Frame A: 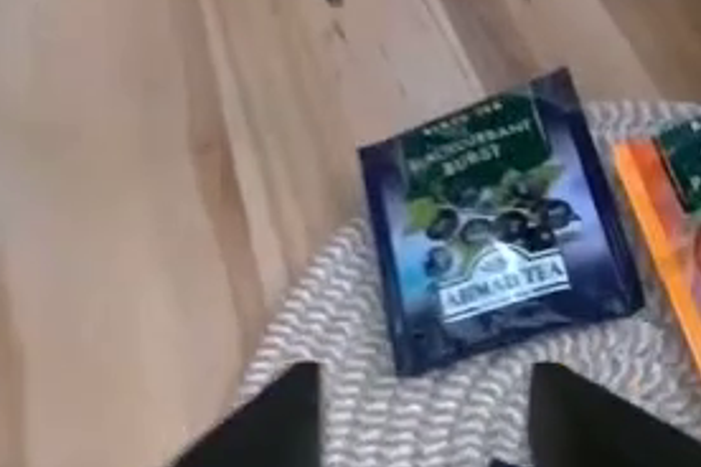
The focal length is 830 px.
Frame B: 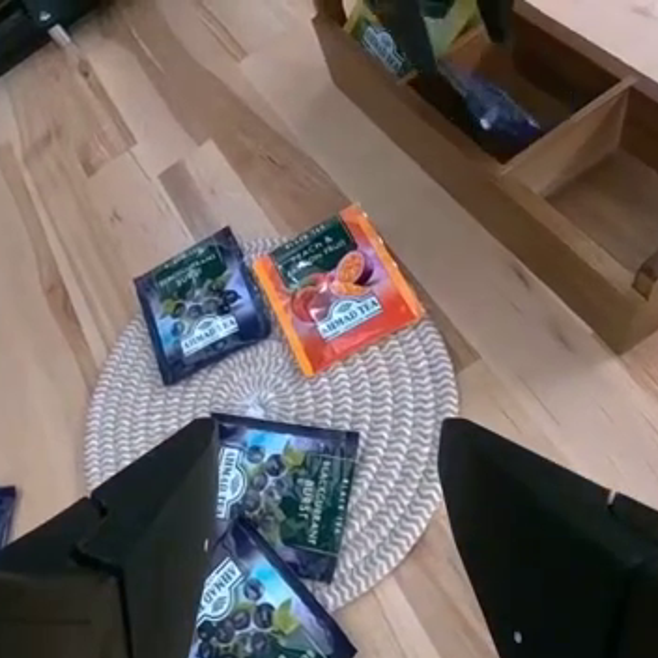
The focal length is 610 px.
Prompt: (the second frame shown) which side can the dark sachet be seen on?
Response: Left

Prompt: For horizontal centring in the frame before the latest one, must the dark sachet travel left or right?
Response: Left

